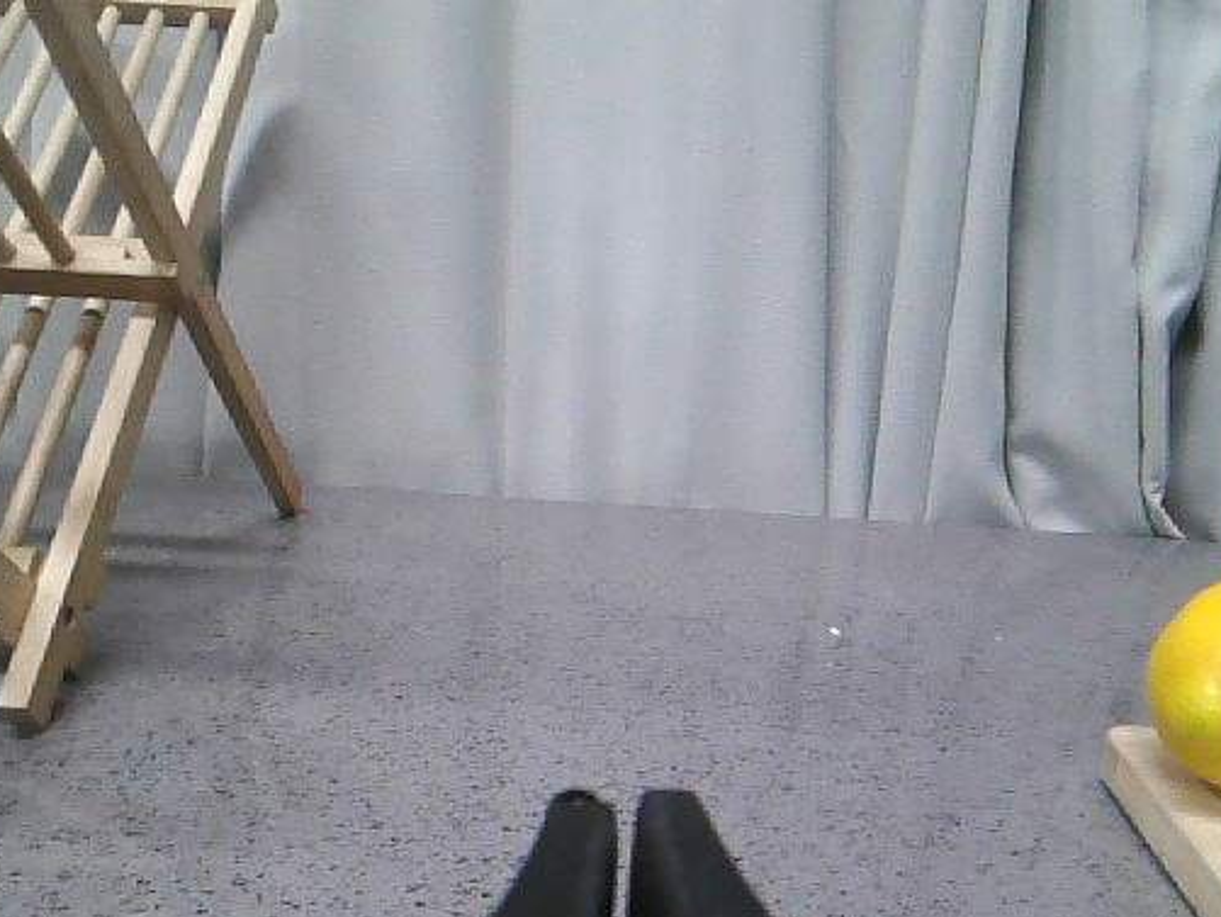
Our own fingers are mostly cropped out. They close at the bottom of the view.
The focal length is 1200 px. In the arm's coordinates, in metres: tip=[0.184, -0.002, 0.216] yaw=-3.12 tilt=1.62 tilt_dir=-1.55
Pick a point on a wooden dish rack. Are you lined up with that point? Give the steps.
Wooden dish rack: at (18, 339)
Spot straight below the gripper: below the image
Gap right in the image ≈ -0.235 m
Gap up in the image ≈ 0.381 m
Image right, in the arm's axes = (cos(yaw), sin(yaw)) = (cos(-3.12), sin(-3.12)) = (-1.000, -0.022)
Image up, in the arm's axes = (-sin(yaw), cos(yaw)) = (0.022, -1.000)
Move = gap right × image right + gap up × image up = -0.235 × (-1.000, -0.022) + 0.381 × (0.022, -1.000) = (0.243, -0.376) m
Goal = tip + move = (0.184, -0.002) + (0.243, -0.376) = (0.427, -0.378) m
Length of the move = √(0.243² + (-0.376)²) = 0.448 m
Lined up (within 0.02 m)? 0.448 ≥ 0.02, so no
